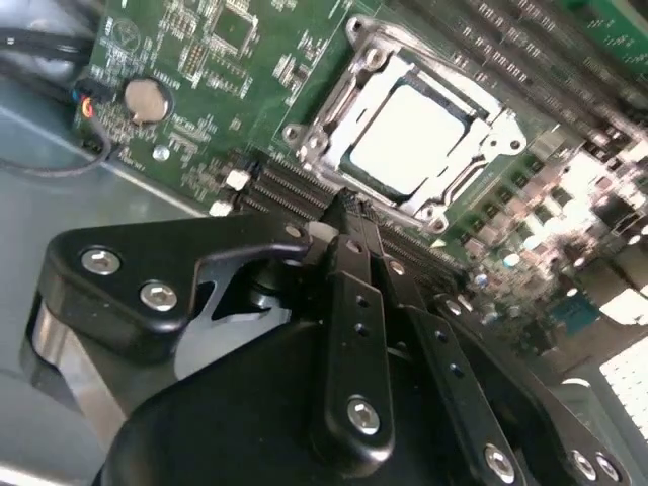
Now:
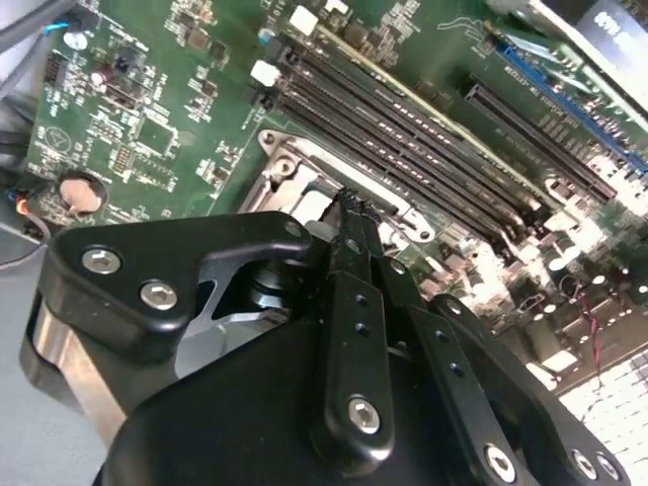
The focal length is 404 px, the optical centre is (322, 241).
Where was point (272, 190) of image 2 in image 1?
[358, 89]
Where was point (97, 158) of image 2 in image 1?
[166, 58]
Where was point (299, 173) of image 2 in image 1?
[389, 66]
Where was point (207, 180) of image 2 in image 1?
[283, 83]
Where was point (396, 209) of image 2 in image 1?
[486, 113]
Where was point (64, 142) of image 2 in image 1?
[132, 39]
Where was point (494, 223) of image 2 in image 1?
[594, 126]
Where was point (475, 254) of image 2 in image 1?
[566, 169]
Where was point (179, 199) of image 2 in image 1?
[251, 107]
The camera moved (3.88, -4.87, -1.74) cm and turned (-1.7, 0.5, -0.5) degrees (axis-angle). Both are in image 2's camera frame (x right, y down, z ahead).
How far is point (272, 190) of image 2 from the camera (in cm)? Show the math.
Same point in image 1: (358, 89)
Lens distortion: small
Corrected for the turn = (358, 89) rotated by (1.7, -0.5, 0.5) degrees = (356, 76)
Parallax in y = 76 - 190 = -114 px
Pixels from centre = 76 - 241 = -165 px
Depth = (focal length * move down - pixels from centre * move ahead) / parallax = (404 * (-4.87) - (-165) * (-1.74)) / (-114) = (-1967.48 - 287.1) / (-114) = -2254.58 / (-114) = 19.8 cm
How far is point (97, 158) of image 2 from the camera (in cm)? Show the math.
Same point in image 1: (166, 58)
Lens distortion: small
Corrected for the turn = (166, 58) rotated by (1.7, -0.5, 0.5) degrees = (161, 41)
Parallax in y = 41 - 158 = -117 px
Pixels from centre = 41 - 241 = -200 px
Depth = (focal length * move down - pixels from centre * move ahead) / parallax = (404 * (-4.87) - (-200) * (-1.74)) / (-117) = (-1967.48 - 348) / (-117) = -2315.48 / (-117) = 19.8 cm
